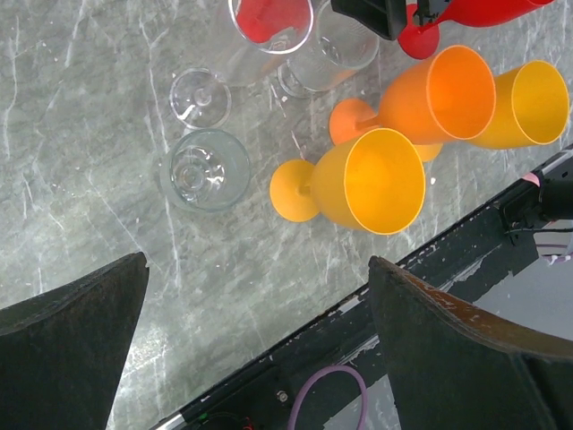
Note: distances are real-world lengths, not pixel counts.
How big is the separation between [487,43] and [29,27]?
60.2 cm

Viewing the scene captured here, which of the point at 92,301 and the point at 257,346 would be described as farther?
the point at 257,346

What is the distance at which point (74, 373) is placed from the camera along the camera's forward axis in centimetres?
9.3

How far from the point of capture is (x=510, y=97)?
0.374 metres

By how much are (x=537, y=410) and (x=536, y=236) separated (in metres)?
0.685

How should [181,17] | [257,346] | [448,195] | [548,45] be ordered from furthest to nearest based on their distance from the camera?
1. [548,45]
2. [448,195]
3. [257,346]
4. [181,17]

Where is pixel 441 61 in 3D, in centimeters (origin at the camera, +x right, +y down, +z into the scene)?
(14.4, -14.3, 36.4)

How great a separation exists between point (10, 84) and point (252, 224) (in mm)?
273

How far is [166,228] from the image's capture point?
1.331 feet

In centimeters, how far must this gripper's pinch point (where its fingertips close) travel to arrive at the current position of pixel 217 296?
29.7

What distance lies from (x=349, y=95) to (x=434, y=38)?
0.542 feet

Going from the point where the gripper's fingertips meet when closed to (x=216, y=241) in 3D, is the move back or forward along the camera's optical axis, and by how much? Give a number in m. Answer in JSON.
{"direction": "forward", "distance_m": 0.279}

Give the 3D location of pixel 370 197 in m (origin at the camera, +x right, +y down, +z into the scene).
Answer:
(0.079, -0.017, 0.374)

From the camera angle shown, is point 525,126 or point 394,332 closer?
point 394,332

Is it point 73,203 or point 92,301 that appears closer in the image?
point 92,301

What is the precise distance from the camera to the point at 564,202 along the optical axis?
1.922 feet

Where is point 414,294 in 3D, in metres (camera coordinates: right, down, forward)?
(0.034, 0.021, 0.105)

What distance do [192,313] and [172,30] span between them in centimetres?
30.3

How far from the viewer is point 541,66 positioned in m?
0.394

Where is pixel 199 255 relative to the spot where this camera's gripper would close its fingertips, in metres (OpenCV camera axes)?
(-0.084, 0.026, 0.271)

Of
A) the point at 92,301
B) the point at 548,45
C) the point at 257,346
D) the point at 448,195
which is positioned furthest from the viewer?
the point at 548,45

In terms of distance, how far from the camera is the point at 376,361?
512 millimetres

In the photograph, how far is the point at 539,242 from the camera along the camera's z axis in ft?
2.101

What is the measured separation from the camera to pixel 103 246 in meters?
0.380

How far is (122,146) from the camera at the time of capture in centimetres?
38.6

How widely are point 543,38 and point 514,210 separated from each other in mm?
292

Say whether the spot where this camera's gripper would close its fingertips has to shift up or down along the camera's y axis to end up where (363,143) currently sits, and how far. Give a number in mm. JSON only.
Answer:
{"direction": "up", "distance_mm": 80}
